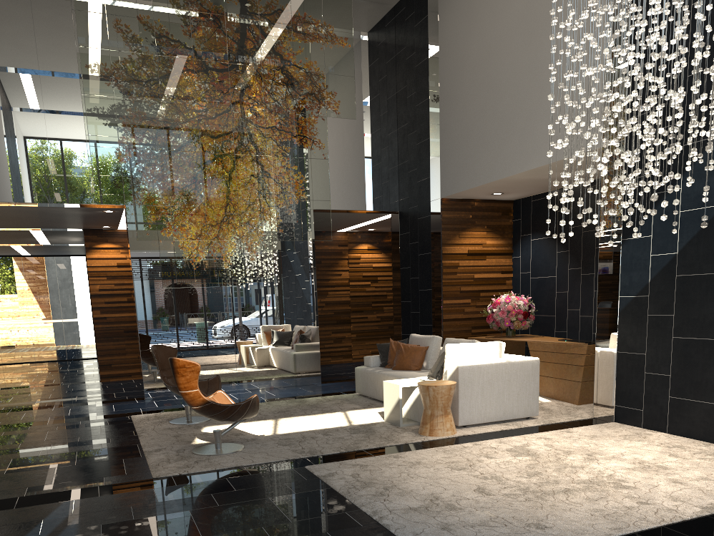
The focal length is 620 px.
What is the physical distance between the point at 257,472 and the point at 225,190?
4.91m

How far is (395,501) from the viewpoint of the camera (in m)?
3.96

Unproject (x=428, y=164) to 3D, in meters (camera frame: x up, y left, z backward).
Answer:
(1.51, -1.08, -10.00)

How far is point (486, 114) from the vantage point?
8.60 m

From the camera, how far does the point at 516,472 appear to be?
454 cm

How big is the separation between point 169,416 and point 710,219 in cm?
619

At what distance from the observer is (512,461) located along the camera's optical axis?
4870 millimetres

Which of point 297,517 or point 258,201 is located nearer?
point 297,517

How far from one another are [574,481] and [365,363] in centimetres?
465

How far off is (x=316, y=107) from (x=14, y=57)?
3.93m

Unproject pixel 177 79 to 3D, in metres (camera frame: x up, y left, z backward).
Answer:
(2.35, 2.30, -8.72)

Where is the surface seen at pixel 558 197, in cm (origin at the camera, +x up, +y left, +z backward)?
(96, -284, -918)

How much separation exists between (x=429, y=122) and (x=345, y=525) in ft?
24.5

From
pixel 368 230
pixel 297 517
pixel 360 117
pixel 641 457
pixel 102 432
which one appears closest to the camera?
pixel 297 517

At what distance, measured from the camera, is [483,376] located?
633 centimetres

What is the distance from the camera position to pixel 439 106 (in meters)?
9.71

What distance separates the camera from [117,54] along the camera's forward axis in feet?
27.7

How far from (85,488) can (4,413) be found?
4.67 metres

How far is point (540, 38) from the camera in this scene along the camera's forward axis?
25.2 feet

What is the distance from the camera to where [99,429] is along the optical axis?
6892mm

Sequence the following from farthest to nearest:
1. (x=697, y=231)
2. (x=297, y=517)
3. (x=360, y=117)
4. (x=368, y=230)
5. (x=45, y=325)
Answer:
1. (x=45, y=325)
2. (x=368, y=230)
3. (x=360, y=117)
4. (x=697, y=231)
5. (x=297, y=517)

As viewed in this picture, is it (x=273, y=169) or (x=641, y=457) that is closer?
(x=641, y=457)

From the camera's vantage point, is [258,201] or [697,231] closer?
[697,231]
